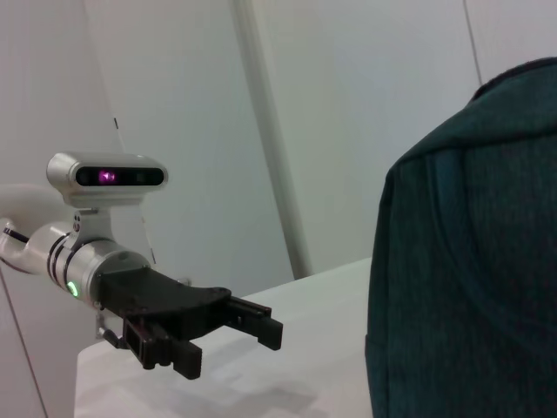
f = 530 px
<question>Can you tell me whether point column 246, row 146 or point column 324, row 330 is closer to the camera?
1: point column 246, row 146 2: point column 324, row 330</question>
<answer>2: point column 324, row 330</answer>
<question>Find the depth of point column 162, row 91.
1: 132 cm 2: 78 cm</question>
<answer>1: 132 cm</answer>
<question>Can you tell me which is farther away, point column 431, row 118 or point column 43, row 99?
1: point column 431, row 118 2: point column 43, row 99</question>
<answer>2: point column 43, row 99</answer>
<question>dist point column 324, row 330 to point column 325, row 252?
1: 152 cm 2: 331 cm 3: 70 cm 4: 32 cm</question>
<answer>3: 70 cm</answer>
